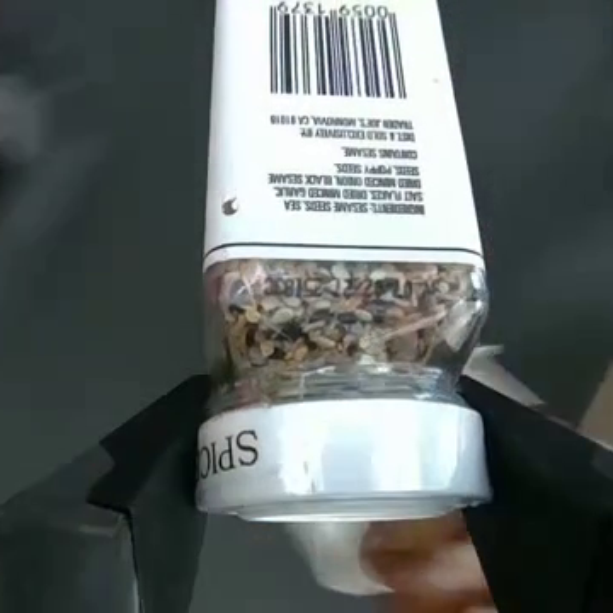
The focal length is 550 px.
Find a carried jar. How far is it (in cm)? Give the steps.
Location: (339, 256)
Endpoints: (203, 271), (484, 271)
Size in pixels = 484 − 203 = 281 px
Actual size ≈ 4.3 cm
Depth = focal length × actual size ÷ size in pixels = 550 × 4.3 ÷ 281 = 8.4 cm
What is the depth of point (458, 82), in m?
0.368
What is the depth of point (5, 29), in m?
0.233
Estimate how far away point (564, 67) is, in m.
0.419
